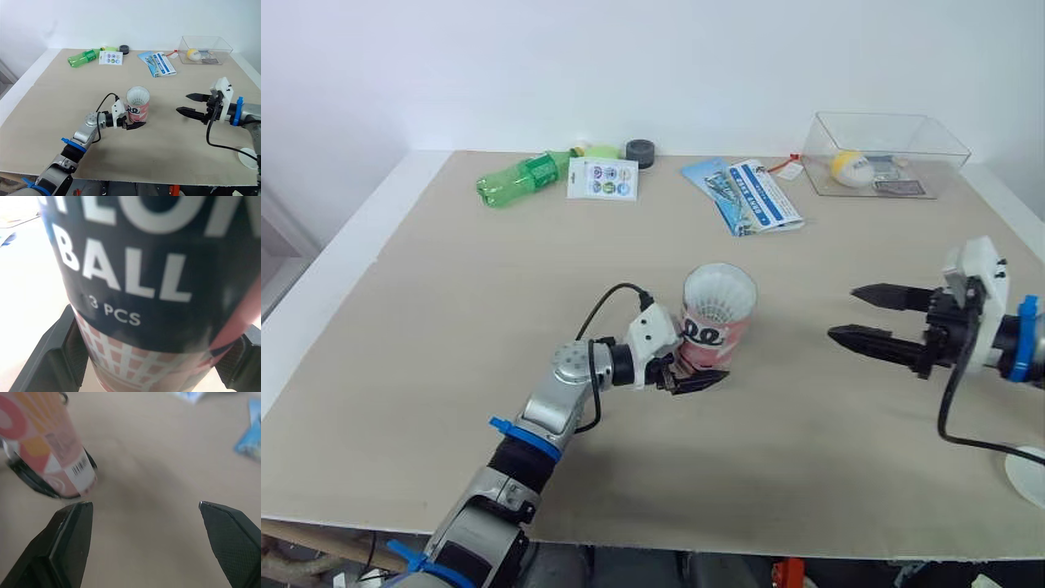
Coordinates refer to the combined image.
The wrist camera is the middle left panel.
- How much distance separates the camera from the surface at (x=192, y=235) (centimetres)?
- Estimated at 3.3 cm.
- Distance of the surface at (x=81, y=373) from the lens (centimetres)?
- It's 6.7 cm away.
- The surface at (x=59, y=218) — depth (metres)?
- It's about 0.039 m away.
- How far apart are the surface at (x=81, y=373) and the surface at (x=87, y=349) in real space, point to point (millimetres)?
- Roughly 12 mm.
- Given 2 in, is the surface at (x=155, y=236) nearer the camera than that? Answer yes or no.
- Yes.
